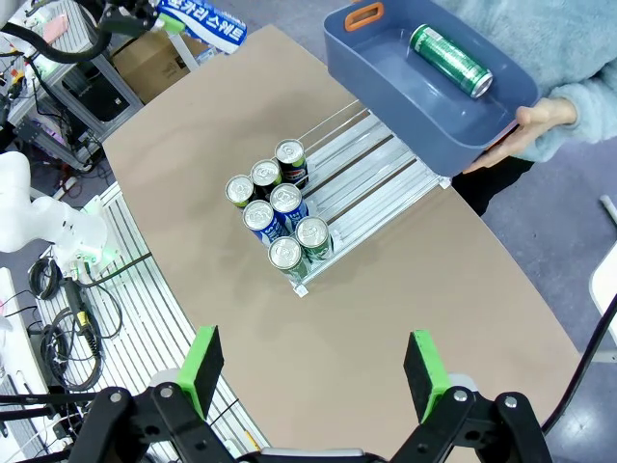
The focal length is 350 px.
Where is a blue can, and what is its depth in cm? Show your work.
Location: (260, 219)
Edges: (252, 230), (274, 215)
Apparent size = sqrt((274 - 252)^2 + (230 - 215)^2) = 27 px
Physical size: about 4.4 cm
Depth = focal length * physical size / apparent size = 350 * 4.4 / 27 = 57.0 cm
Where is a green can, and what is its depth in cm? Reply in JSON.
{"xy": [472, 77], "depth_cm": 42.5}
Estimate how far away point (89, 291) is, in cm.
87.8
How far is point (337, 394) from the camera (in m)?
0.60
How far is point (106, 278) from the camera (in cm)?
83.7
